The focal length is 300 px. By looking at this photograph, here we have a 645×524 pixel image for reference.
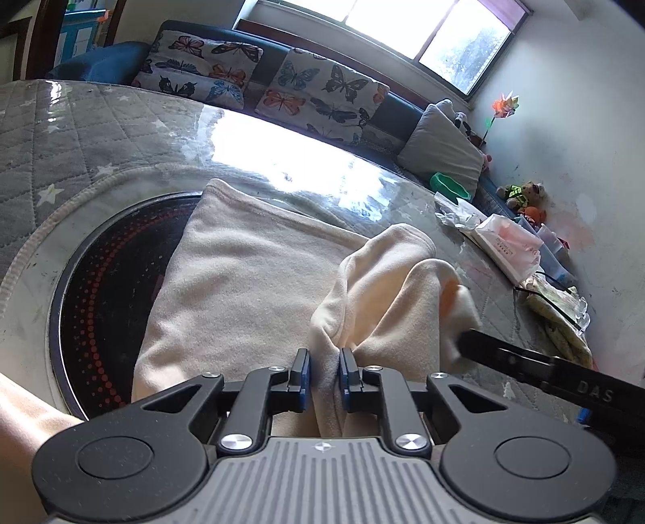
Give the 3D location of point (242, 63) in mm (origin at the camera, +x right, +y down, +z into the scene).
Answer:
(-430, -1153, 1220)

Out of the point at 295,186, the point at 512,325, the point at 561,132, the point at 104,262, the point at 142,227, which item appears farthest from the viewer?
the point at 561,132

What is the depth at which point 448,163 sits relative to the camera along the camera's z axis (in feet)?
5.516

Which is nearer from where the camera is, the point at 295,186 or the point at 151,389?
the point at 151,389

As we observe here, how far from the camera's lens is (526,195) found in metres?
1.594

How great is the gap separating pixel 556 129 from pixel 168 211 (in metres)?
2.360

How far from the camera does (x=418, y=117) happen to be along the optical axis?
163.0 centimetres

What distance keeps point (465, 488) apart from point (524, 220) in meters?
1.753

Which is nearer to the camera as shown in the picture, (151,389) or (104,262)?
(151,389)

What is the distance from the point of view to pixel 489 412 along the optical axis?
2.62 inches

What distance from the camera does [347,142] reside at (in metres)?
1.538

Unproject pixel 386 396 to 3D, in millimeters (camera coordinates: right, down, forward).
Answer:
(18, 33, 82)

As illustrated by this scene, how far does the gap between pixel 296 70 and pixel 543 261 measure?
5.412ft

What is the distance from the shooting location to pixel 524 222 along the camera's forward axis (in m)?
1.381

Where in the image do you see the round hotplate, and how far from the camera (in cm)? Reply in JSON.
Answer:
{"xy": [104, 290], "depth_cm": 14.3}

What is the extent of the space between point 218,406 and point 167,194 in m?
0.197

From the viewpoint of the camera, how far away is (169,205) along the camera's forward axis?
8.22 inches

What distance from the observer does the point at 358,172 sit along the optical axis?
0.412 m
